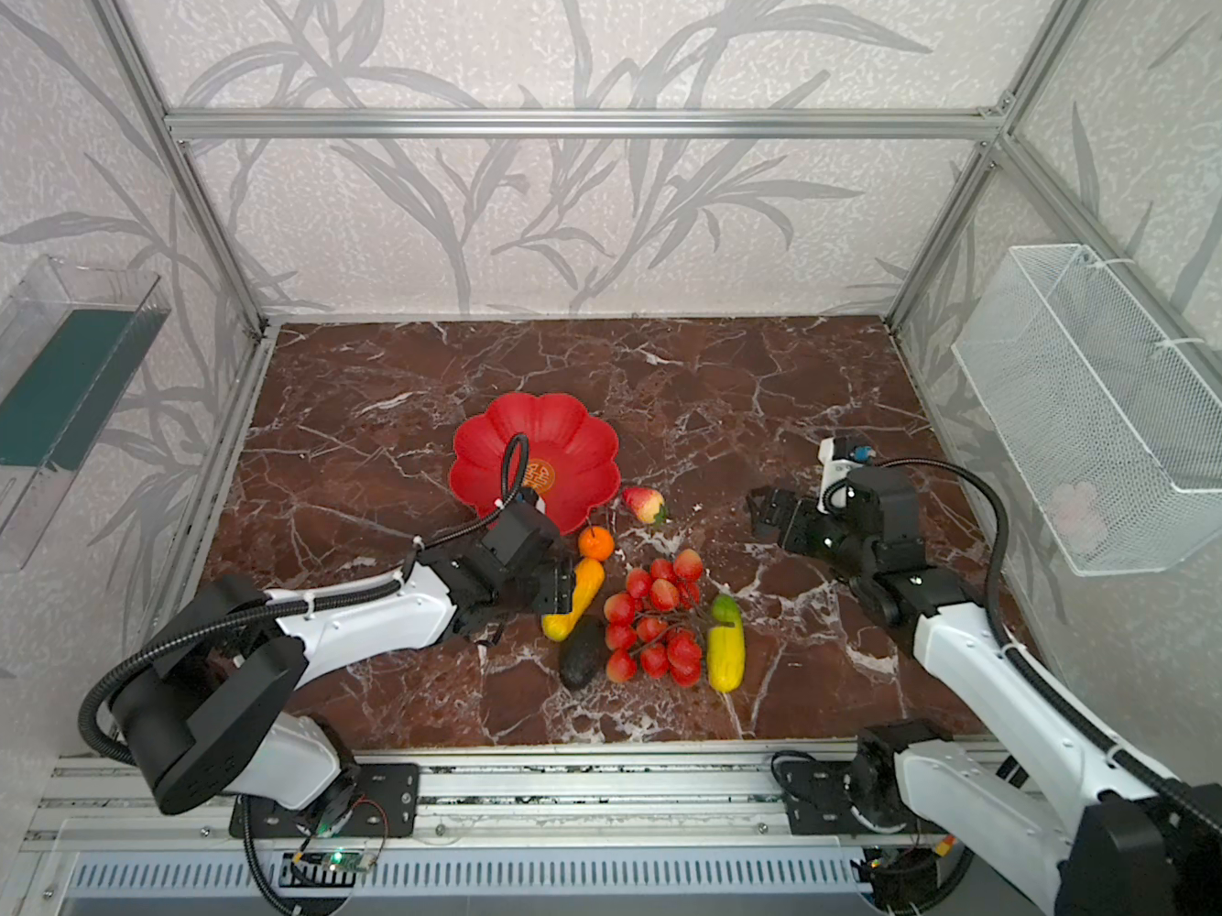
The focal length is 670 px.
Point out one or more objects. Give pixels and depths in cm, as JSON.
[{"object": "red fake peach", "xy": [649, 505], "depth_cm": 94.9}]
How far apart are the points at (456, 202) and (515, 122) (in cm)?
18.1
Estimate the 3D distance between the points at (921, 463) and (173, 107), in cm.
122.8
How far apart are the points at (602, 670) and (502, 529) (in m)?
0.273
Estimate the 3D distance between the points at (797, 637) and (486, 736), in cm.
41.3
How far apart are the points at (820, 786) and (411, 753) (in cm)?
47.0
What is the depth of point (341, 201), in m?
1.084
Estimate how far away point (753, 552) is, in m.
0.952
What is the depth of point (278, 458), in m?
1.052
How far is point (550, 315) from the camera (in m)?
1.278
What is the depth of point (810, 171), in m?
1.060
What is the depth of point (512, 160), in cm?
103.4
